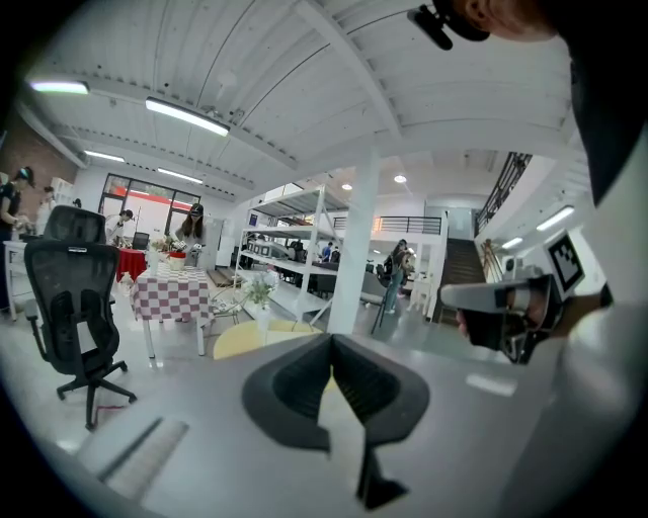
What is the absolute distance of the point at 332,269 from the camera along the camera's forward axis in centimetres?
204.1

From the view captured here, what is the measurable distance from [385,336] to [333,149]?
2.81m

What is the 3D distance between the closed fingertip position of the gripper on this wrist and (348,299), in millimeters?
1600

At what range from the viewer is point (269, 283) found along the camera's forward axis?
75.6 centimetres

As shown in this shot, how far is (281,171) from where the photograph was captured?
2.96 m

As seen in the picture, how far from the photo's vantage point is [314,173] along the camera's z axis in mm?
2447

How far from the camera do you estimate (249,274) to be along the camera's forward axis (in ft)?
8.29

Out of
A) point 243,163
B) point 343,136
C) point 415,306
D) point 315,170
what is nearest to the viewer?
point 343,136

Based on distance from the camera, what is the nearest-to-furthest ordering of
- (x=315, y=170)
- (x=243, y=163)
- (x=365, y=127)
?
(x=365, y=127) → (x=315, y=170) → (x=243, y=163)

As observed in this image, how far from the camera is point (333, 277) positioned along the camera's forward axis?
2096mm

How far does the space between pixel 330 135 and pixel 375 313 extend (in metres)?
3.08

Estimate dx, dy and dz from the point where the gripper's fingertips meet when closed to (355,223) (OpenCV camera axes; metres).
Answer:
(0.309, -0.447, 1.542)

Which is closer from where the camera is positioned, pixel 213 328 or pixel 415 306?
pixel 213 328

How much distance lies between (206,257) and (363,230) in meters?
5.09

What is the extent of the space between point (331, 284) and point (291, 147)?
2317 millimetres

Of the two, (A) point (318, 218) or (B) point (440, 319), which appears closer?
(A) point (318, 218)

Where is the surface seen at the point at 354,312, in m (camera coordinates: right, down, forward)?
(0.323, 0.630, 1.719)

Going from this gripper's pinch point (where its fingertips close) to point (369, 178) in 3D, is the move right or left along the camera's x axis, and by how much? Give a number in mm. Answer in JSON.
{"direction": "right", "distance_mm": 476}

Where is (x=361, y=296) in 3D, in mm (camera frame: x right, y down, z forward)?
(444, 494, 1898)

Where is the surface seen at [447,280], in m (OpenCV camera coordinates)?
(2.298, 0.429, 2.487)

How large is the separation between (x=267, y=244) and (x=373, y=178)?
1.68 metres

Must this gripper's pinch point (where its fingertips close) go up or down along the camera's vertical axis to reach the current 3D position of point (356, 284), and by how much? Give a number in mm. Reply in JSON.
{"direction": "down", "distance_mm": 241}

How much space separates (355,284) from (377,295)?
44.7cm

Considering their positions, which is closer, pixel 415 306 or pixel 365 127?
pixel 365 127

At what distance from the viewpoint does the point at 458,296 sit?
13.8 cm

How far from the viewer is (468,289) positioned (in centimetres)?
13.1

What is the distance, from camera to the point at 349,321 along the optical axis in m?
1.68
